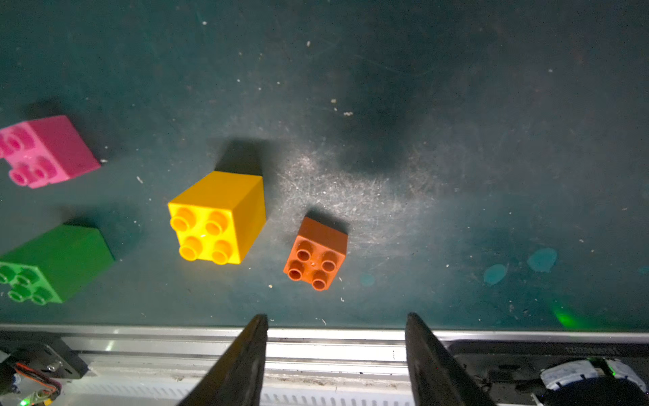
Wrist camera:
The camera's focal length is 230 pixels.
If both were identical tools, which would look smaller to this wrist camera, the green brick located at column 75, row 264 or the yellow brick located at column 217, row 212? the green brick
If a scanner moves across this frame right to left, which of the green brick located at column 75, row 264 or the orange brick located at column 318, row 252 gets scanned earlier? the orange brick
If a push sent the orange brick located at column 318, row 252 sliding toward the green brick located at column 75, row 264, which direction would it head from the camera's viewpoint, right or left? left
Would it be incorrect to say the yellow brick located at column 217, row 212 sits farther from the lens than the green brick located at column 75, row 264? yes
